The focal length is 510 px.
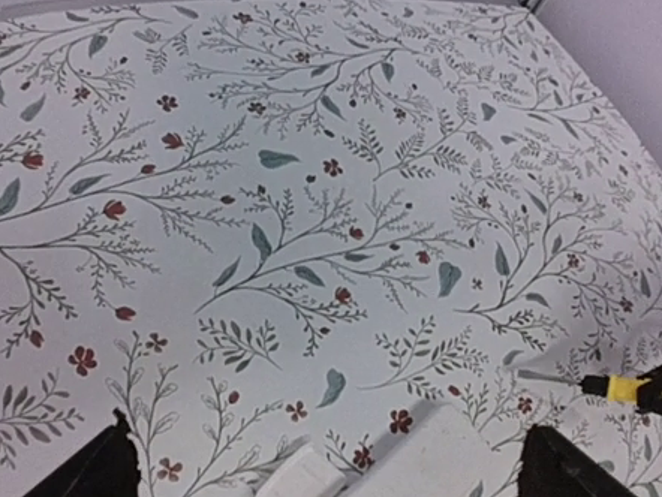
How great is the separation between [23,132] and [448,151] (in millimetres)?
363

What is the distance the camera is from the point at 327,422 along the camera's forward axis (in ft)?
0.985

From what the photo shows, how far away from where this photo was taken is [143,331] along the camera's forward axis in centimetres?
28.9

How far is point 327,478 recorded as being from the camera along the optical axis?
0.927 ft

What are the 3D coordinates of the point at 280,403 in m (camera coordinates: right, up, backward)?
(-0.030, -0.093, -0.297)

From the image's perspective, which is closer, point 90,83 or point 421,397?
point 421,397

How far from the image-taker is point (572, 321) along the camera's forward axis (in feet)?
1.336

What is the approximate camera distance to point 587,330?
0.407 meters

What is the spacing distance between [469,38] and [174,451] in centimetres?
56.0

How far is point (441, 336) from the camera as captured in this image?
35.7cm

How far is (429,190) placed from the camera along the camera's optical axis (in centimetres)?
42.5

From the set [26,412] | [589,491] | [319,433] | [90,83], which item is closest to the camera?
[589,491]

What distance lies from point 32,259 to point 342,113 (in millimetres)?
282

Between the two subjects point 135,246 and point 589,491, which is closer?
point 589,491

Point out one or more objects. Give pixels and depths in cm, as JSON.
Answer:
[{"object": "small white cover", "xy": [300, 488], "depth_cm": 27.4}]

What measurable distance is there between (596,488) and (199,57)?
0.434 m

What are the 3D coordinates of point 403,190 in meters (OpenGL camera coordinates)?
(0.060, 0.047, -0.415)

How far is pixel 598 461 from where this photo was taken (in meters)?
0.344
